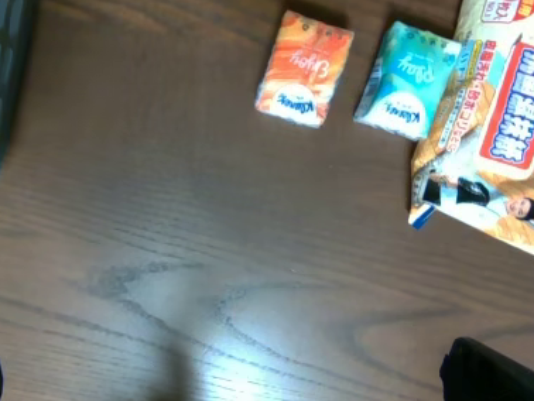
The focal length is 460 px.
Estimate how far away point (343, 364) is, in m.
0.39
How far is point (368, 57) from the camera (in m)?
0.36
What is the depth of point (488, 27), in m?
0.32
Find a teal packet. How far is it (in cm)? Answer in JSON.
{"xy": [418, 55], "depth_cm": 32.5}
